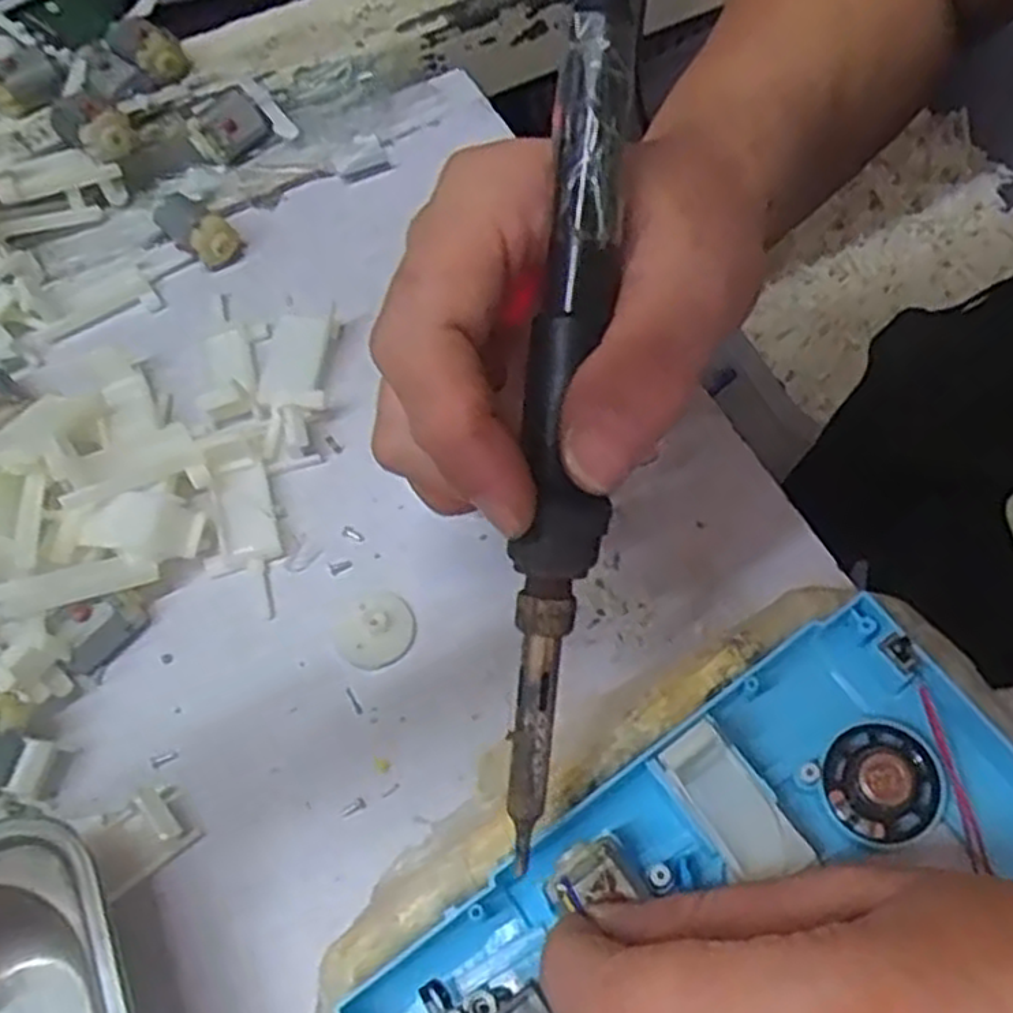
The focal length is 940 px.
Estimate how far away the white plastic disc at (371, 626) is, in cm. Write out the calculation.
Edge pixels: (334, 631), (417, 631)
Real size ≈ 2.5 cm
Apparent size = 417 − 334 = 83 px
Distance = focal length × real size / apparent size = 940 × 2.5 / 83 = 28.3 cm
